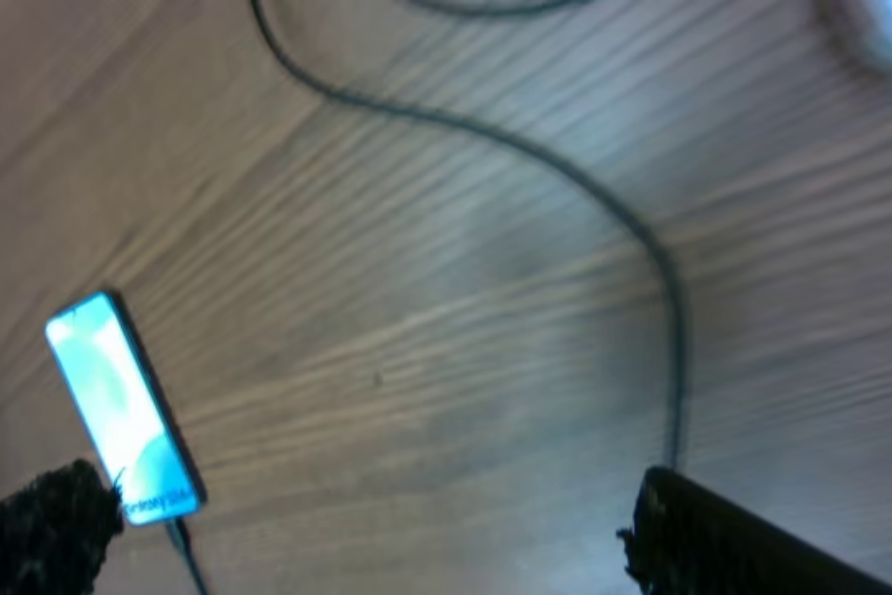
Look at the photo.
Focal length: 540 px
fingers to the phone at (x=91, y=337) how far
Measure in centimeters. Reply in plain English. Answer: It measures 32.5 centimetres.
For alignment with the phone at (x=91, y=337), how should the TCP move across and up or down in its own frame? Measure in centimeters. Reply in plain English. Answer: Move the gripper 19.4 centimetres to the left and 10.3 centimetres down.
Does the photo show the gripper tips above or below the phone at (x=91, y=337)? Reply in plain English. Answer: In the photo, the gripper tips are below the phone at (x=91, y=337).
